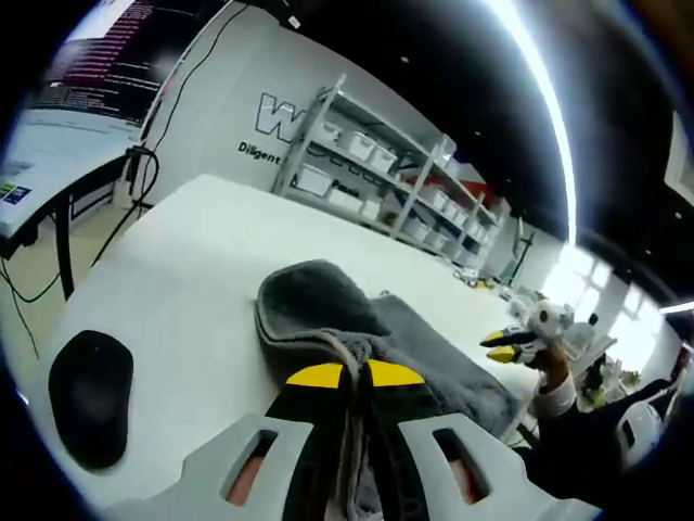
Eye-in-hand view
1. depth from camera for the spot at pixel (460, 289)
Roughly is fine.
991 millimetres
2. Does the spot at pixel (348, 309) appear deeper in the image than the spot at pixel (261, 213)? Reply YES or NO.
NO
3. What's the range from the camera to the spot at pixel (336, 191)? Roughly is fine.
2770 millimetres
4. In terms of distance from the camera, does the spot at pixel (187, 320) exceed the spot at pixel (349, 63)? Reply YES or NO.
NO
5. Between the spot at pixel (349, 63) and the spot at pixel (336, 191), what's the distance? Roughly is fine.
1901 millimetres
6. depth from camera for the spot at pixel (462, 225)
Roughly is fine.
3719 millimetres
